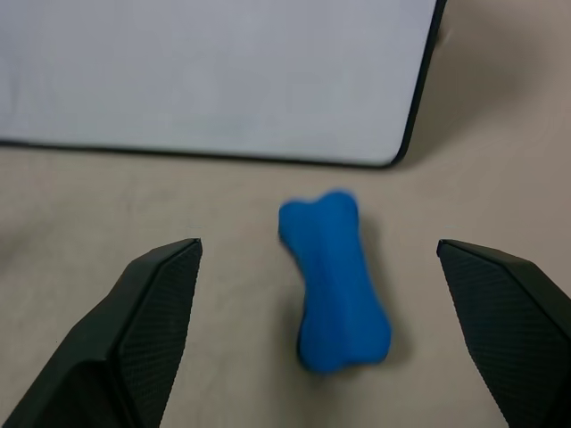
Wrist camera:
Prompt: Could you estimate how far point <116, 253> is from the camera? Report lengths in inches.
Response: Somewhere near 6.4 in.

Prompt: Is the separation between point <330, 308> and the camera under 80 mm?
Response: no

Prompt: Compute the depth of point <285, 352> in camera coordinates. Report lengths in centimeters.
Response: 13.8 cm from the camera.

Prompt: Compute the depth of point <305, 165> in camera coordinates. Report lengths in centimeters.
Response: Depth: 19.7 cm.

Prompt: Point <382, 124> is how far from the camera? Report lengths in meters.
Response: Around 0.183 m.

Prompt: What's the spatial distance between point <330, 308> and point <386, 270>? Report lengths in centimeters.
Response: Somewhere around 4.1 cm.

